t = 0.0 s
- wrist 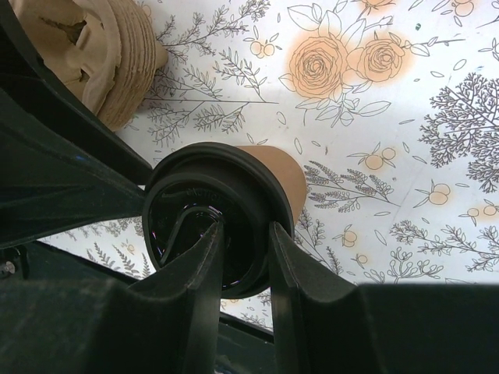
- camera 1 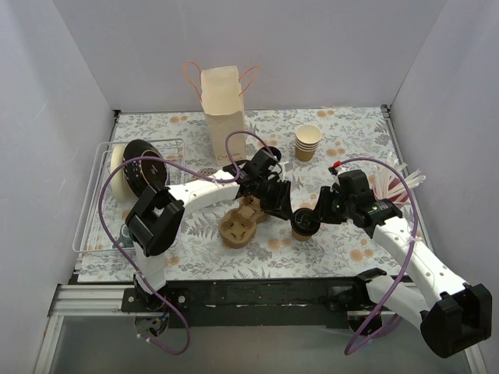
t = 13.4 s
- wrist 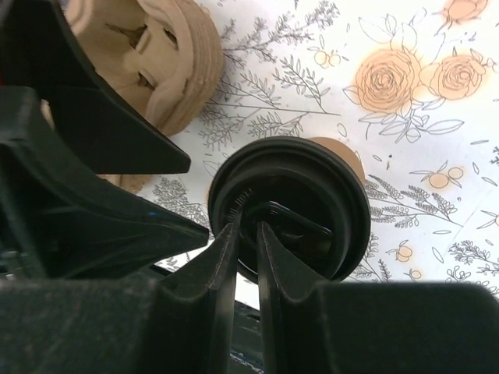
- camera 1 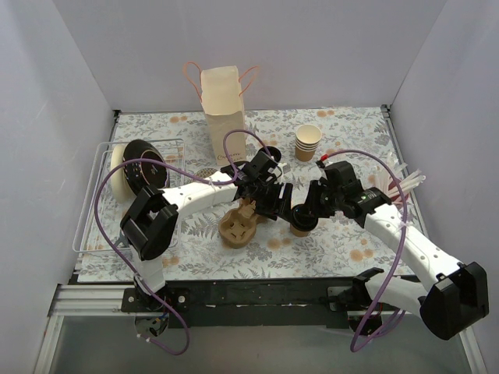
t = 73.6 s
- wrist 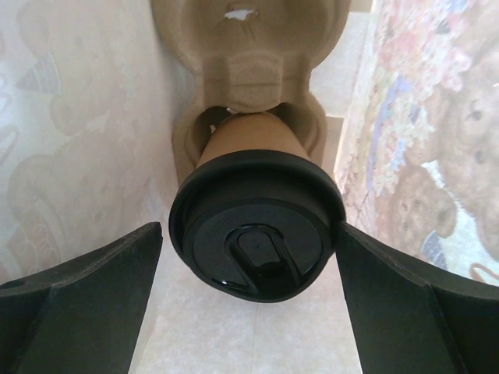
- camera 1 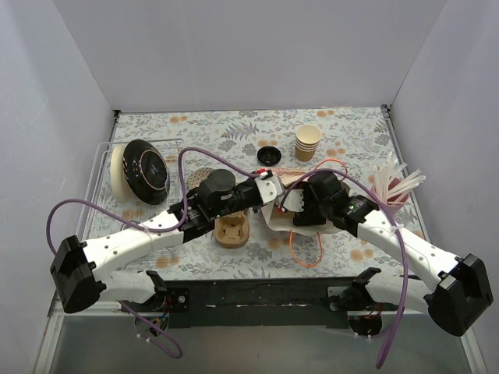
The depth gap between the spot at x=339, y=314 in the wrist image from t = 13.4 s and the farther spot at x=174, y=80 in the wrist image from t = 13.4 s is 15.8 centimetres.
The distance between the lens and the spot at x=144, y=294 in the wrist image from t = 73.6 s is 12.7 centimetres.
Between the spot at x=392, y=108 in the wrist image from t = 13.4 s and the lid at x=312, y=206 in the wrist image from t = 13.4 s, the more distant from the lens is the spot at x=392, y=108 in the wrist image from t = 13.4 s.
